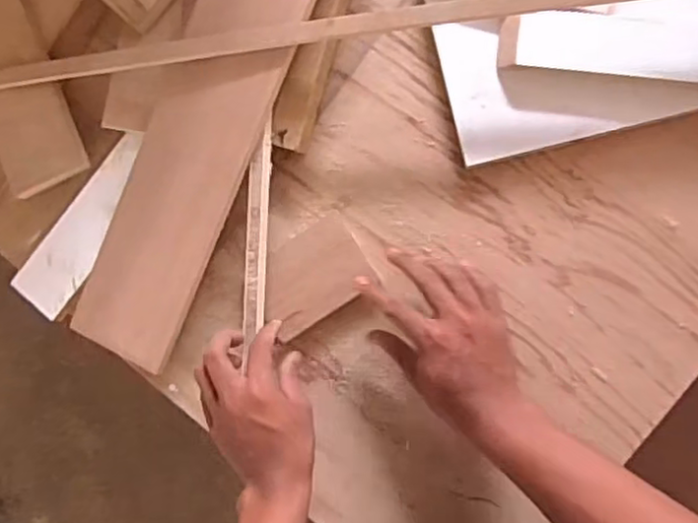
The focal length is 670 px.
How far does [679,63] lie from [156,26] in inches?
19.34

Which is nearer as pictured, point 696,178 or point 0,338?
point 696,178

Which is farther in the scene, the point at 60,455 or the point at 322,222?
the point at 60,455

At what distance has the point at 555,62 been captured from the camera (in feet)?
2.052

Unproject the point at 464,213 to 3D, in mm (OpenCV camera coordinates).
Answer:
(109, -46, 649)

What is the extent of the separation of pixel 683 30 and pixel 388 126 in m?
0.275

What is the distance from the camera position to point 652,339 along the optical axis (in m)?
0.618

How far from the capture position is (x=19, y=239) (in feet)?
2.306

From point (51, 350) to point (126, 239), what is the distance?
99.1 cm

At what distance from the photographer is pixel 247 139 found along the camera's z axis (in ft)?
2.085

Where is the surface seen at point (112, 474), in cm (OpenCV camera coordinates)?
(-52.1, 46.8, 144.9)

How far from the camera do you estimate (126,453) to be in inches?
56.95

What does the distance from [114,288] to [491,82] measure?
1.349 ft

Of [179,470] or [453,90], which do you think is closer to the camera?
[453,90]

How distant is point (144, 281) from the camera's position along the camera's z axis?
65.2 centimetres

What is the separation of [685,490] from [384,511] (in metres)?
0.833

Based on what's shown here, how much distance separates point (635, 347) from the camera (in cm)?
62.2

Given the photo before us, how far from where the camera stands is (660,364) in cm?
61.6

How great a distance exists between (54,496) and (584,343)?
1.290 m

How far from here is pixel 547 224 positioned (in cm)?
63.6

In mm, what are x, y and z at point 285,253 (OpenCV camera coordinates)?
(-64, -8, 667)
